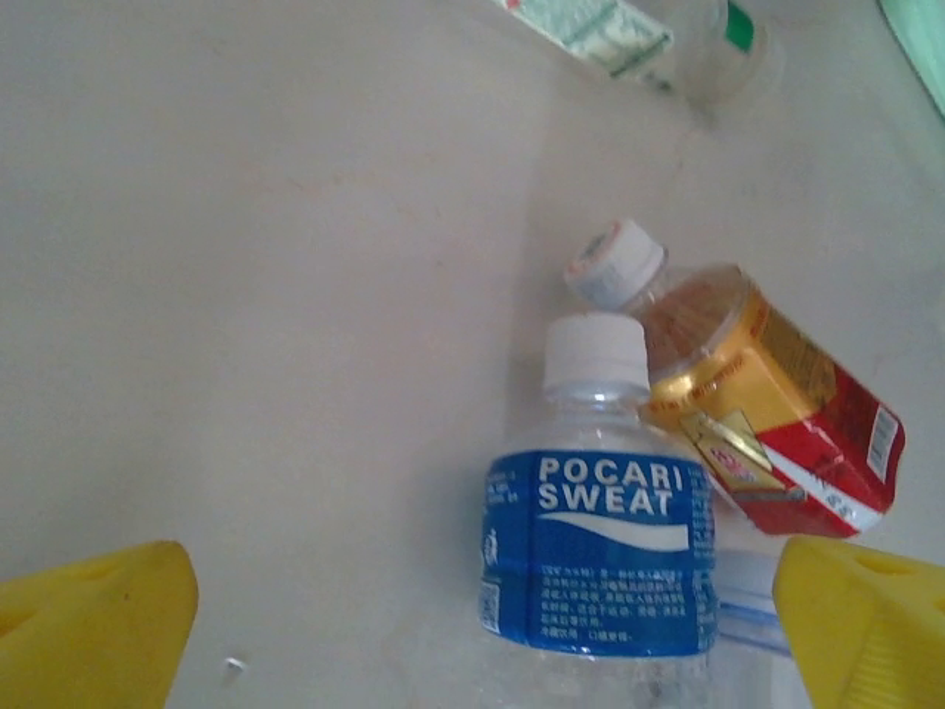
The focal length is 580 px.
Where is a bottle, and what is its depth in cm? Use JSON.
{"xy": [598, 532], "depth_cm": 13.5}
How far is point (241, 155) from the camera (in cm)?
17.2
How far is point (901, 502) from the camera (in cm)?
29.4
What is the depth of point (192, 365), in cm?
15.3
